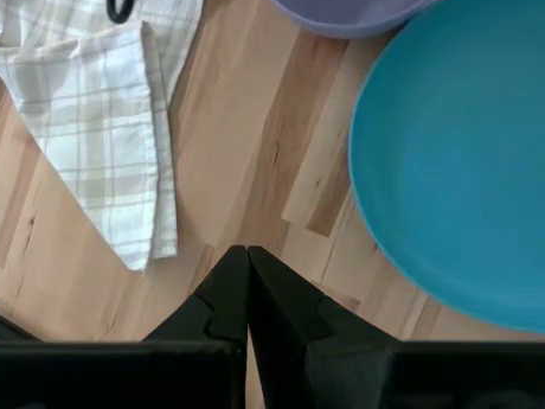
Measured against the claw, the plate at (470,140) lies right.
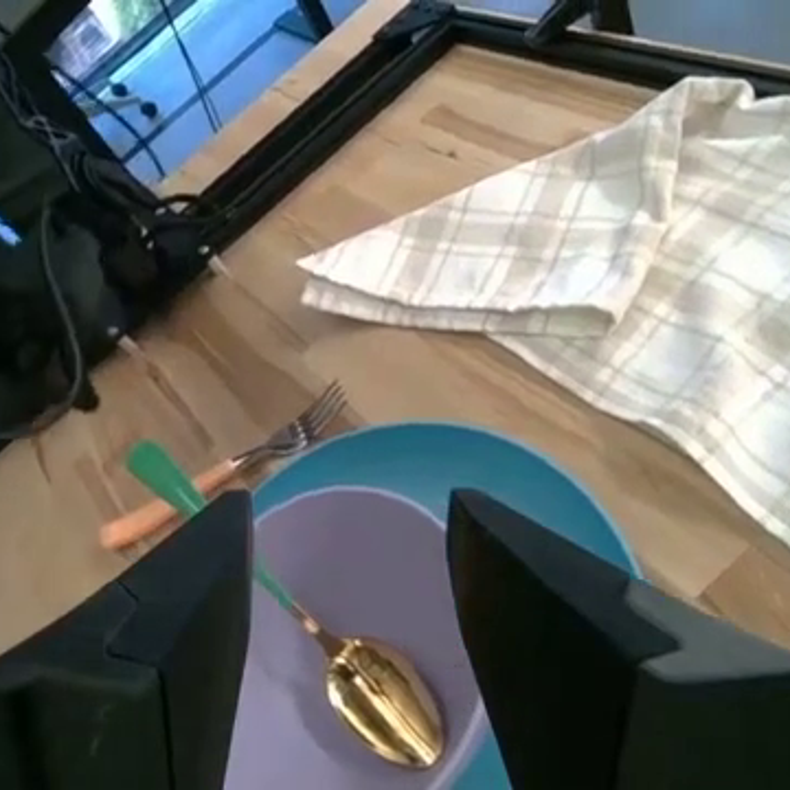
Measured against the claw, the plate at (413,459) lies right.
